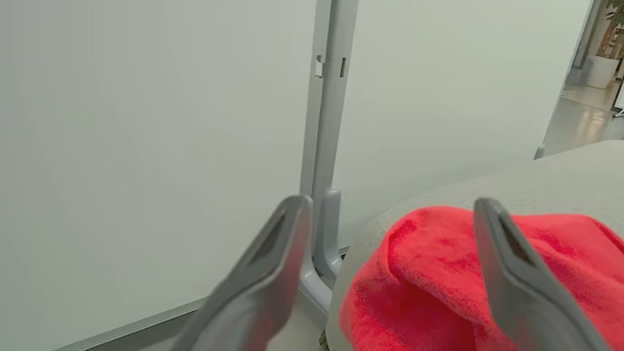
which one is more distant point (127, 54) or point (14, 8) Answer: Point (127, 54).
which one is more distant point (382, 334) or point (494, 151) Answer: Point (494, 151).
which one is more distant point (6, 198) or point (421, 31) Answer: Point (421, 31).
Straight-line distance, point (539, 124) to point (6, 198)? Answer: 136.8 cm.
